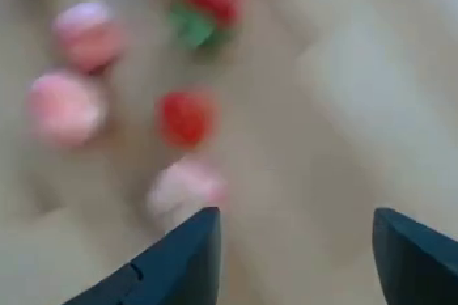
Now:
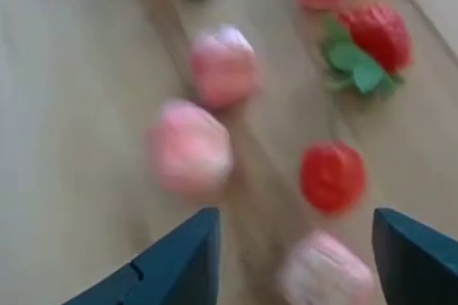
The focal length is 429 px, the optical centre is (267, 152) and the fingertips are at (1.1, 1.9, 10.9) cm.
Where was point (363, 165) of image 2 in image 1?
[213, 106]
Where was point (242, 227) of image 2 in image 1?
[120, 165]
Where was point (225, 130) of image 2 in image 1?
[98, 89]
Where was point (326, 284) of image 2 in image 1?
[189, 198]
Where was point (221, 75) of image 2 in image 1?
[84, 44]
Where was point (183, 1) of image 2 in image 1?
out of view
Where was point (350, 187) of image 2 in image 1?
[204, 125]
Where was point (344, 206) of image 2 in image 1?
[200, 139]
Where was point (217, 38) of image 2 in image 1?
[79, 13]
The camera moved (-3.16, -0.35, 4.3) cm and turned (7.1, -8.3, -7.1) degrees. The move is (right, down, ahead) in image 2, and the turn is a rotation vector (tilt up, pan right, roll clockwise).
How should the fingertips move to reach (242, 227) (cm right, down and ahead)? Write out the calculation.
In image 1: (120, 165)
Lens distortion: small
Without the rotation = (120, 165) rotated by (-7.1, 8.3, 7.1) degrees = (182, 203)
Disparity in x = 182 - 242 = -60 px
Pixels from centre = 182 - 267 = -85 px
Depth = (focal length * move right - pixels from centre * move ahead) / disparity = (429 * (-3.16) - (-85) * 4.3) / (-60) = (-1355.64 - (-365.5)) / (-60) = -990.14 / (-60) = 16.5 cm
Right of the camera = (x - centre x) * depth / focal length = (242 - 267) * 16.5 / 429 = -1.0 cm
Down from the camera = (y - centre y) * depth / focal length = (227 - 152) * 16.5 / 429 = 2.9 cm
Offset = (right, down, depth) - fingertips = (-1.0, 2.9, 16.5) - (1.1, 1.9, 10.9) = (-2.1, 1.0, 5.6) cm
Between the fingers? no
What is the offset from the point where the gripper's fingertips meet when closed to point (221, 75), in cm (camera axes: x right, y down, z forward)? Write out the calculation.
In image 1: (84, 44)
Lens distortion: small
Without the rotation = (84, 44) rotated by (-7.1, 8.3, 7.1) degrees = (167, 86)
Disparity in x = 167 - 221 = -54 px
Pixels from centre = 167 - 267 = -100 px
Depth = (focal length * move right - pixels from centre * move ahead) / disparity = (429 * (-3.16) - (-100) * 4.3) / (-54) = (-1355.64 - (-430)) / (-54) = -925.64 / (-54) = 17.1 cm
Right of the camera = (x - centre x) * depth / focal length = (221 - 267) * 17.1 / 429 = -1.8 cm
Down from the camera = (y - centre y) * depth / focal length = (75 - 152) * 17.1 / 429 = -3.1 cm
Offset = (right, down, depth) - fingertips = (-1.8, -3.1, 17.1) - (1.1, 1.9, 10.9) = (-2.9, -5.0, 6.2) cm
Between the fingers? no
